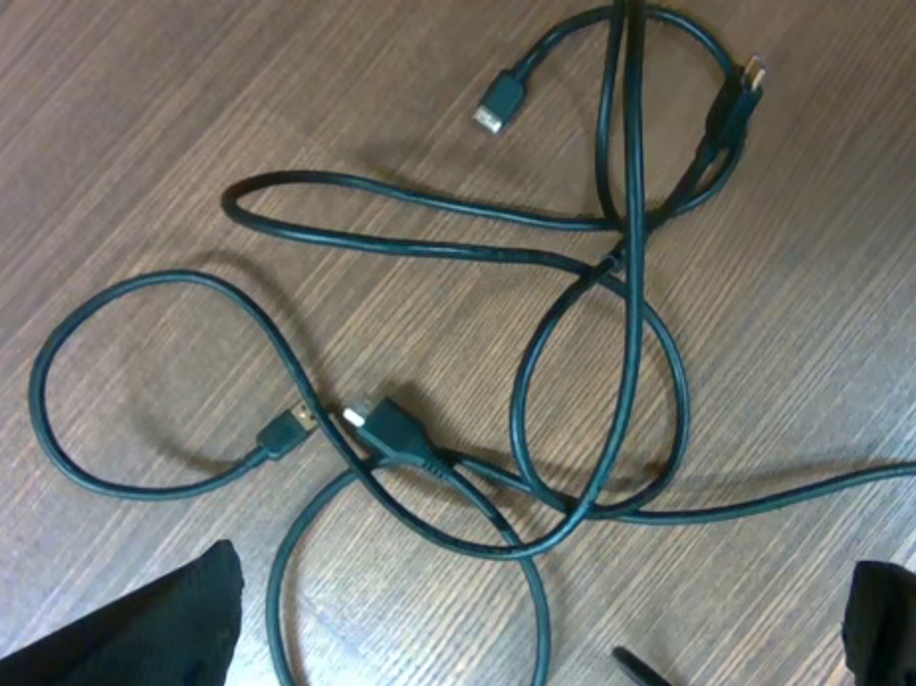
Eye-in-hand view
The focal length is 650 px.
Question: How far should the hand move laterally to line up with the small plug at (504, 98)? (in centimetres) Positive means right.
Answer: -2.4

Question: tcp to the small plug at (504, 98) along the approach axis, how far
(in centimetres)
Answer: 25.0

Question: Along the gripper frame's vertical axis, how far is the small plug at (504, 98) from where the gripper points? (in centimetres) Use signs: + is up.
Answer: 5.6

